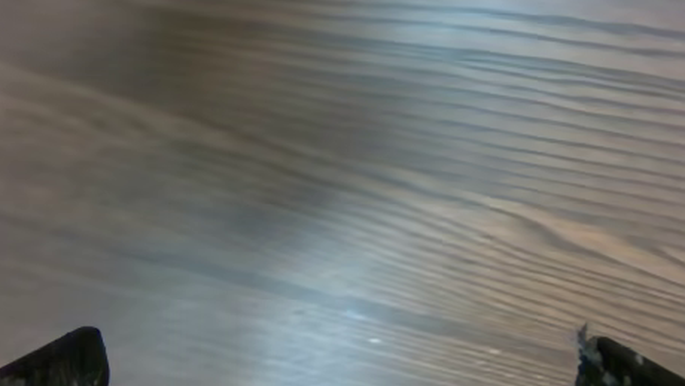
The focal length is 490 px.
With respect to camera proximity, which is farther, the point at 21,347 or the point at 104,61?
the point at 21,347

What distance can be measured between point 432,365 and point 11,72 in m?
0.250

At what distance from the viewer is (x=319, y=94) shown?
0.700 ft

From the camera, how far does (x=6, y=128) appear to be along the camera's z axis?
0.217m

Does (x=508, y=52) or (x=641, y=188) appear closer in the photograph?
(x=508, y=52)

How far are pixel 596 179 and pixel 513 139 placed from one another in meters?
0.047

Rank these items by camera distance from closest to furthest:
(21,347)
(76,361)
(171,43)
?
(76,361) → (171,43) → (21,347)

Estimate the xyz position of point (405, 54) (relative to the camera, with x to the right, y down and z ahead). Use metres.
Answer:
(0.027, -0.060, 0.208)

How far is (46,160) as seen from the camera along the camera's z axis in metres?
0.223

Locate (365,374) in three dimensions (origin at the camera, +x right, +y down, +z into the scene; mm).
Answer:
(13, 101, 269)

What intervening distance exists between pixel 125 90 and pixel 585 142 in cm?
20.9

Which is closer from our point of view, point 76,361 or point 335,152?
point 76,361

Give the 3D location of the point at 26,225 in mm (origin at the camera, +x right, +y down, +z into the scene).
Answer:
(-153, 16, 234)

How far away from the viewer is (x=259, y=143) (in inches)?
8.69

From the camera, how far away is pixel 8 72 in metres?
0.208

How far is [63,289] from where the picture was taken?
24.7 cm

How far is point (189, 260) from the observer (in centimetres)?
24.2

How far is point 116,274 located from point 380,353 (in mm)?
143

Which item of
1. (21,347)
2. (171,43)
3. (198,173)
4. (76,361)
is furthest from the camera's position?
(21,347)

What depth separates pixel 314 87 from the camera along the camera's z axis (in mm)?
212

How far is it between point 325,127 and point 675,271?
7.74 inches

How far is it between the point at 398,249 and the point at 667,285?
0.477 ft

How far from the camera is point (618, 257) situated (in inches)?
9.61
